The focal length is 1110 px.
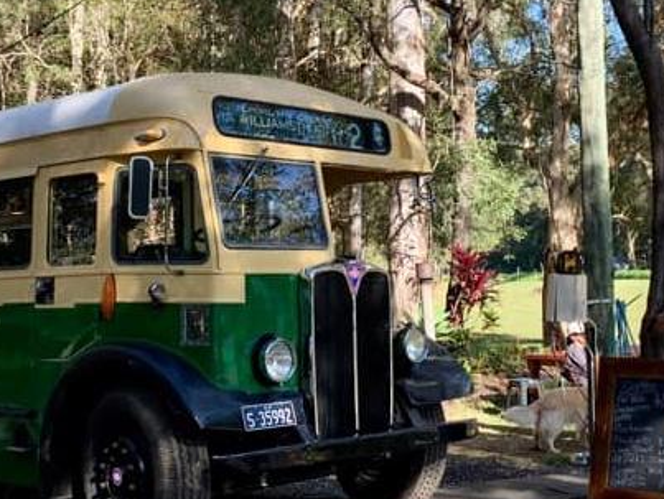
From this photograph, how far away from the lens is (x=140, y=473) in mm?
6561

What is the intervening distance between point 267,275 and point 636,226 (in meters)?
39.2

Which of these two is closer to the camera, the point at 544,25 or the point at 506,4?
the point at 506,4

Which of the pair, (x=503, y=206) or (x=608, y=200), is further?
(x=503, y=206)

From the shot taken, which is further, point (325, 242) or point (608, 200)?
point (608, 200)

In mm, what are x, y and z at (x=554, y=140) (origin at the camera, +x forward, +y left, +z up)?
(24393, -4757, 2320)

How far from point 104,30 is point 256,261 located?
78.4 feet

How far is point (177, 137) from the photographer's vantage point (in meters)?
6.69

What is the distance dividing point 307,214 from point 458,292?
34.1ft

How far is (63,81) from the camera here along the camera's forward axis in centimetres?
2847

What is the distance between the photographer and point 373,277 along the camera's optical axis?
735 cm

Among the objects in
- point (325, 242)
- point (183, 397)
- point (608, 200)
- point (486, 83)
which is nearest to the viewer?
point (183, 397)

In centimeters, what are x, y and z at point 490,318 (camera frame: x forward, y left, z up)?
(1795, -252, -111)

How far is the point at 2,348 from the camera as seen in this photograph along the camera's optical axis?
7485 mm

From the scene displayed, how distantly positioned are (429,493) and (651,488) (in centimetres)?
155

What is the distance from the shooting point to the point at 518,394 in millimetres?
14267

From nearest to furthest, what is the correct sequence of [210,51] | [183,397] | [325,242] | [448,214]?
1. [183,397]
2. [325,242]
3. [448,214]
4. [210,51]

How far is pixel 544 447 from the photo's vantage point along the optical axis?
11.1 meters

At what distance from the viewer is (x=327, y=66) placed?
27913 millimetres

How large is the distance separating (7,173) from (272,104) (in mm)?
1892

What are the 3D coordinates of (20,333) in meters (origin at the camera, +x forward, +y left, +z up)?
(7.37, 2.10, -0.56)

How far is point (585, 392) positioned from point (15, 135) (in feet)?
19.9

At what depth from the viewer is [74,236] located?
7.09m
